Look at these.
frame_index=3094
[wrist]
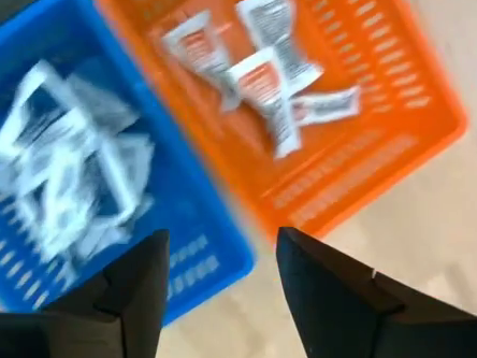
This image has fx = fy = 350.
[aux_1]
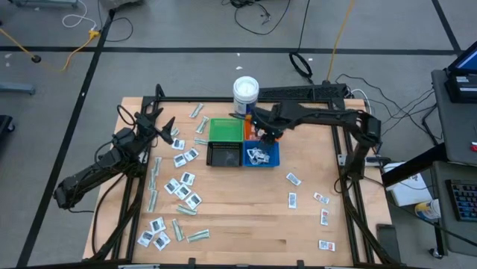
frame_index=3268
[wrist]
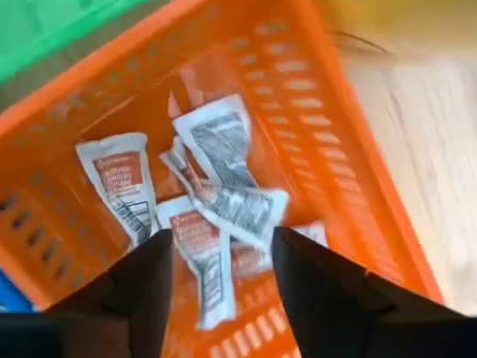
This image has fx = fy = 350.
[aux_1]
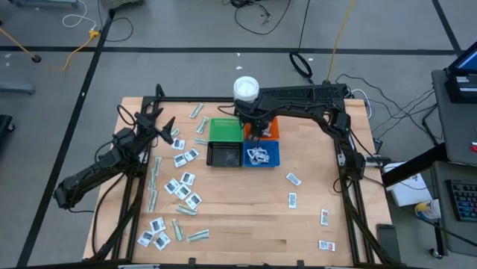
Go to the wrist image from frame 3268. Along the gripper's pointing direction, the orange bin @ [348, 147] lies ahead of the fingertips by 15 mm.
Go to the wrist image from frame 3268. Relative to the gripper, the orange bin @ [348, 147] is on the right.
